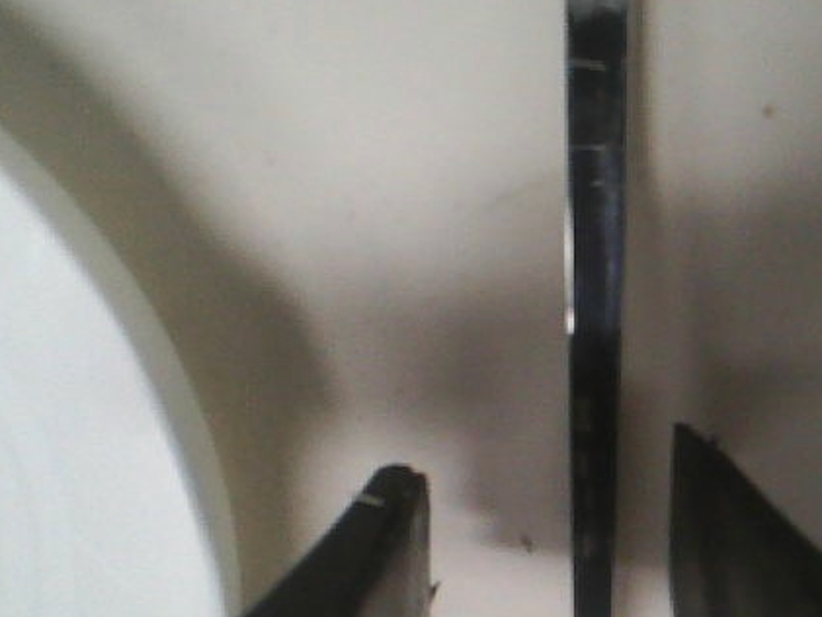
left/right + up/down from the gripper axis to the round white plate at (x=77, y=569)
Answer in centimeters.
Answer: Move the gripper 7.3 centimeters to the left and 2.4 centimeters down.
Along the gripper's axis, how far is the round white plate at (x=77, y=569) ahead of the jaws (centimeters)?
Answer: The round white plate at (x=77, y=569): 2.4 centimeters.
